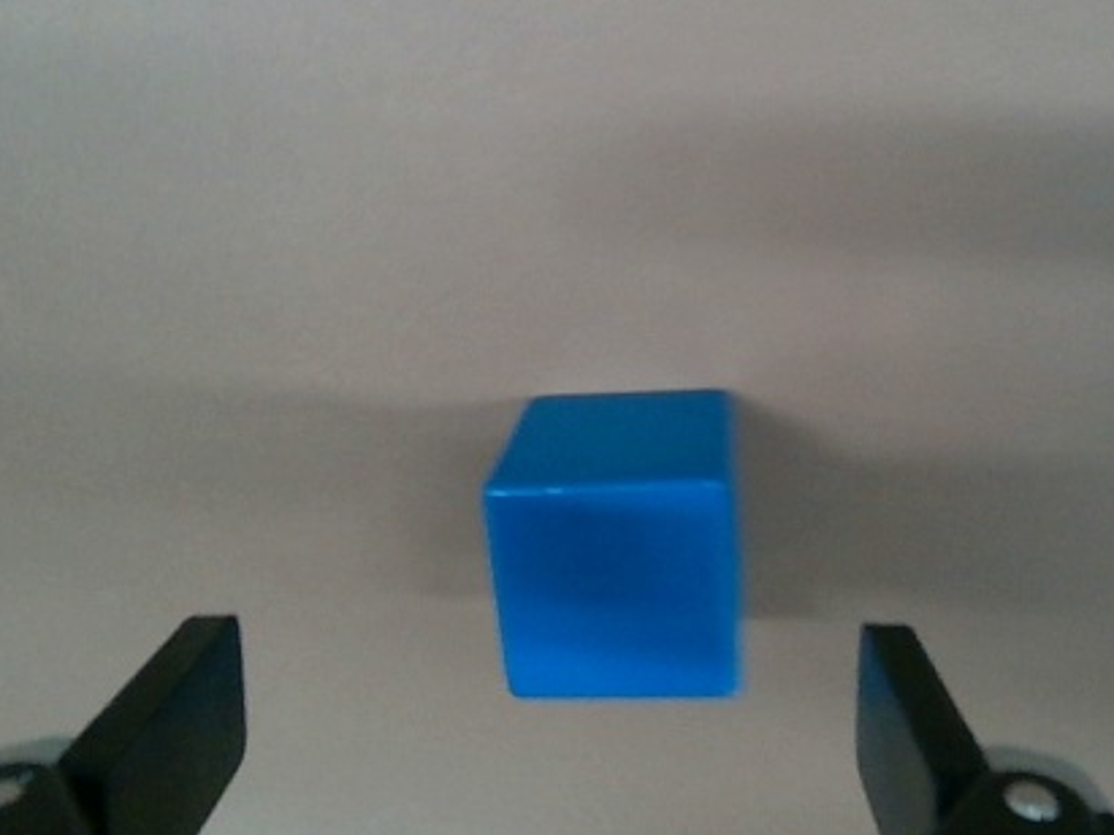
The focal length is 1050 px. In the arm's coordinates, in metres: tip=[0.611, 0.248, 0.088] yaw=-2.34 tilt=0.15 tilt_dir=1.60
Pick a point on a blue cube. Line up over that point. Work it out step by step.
Blue cube: pixel (613, 540)
Where the gripper would land: (597, 517)
Error right in the image ≈ 0.003 m
Error up in the image ≈ -0.005 m
Image right, in the arm's axes = (cos(yaw), sin(yaw)) = (cos(-2.34), sin(-2.34)) = (-0.696, -0.718)
Image up, in the arm's axes = (-sin(yaw), cos(yaw)) = (0.718, -0.696)
Move = error right × image right + error up × image up = 0.003 × (-0.696, -0.718) + (-0.005) × (0.718, -0.696) = (-0.006, 0.001) m
Target = tip + move = (0.611, 0.248) + (-0.006, 0.001) = (0.605, 0.249) m
Distance to move = √((-0.006)² + 0.001²) = 0.006 m
Lined up already (within 0.02 m)? 0.006 < 0.02, so yes
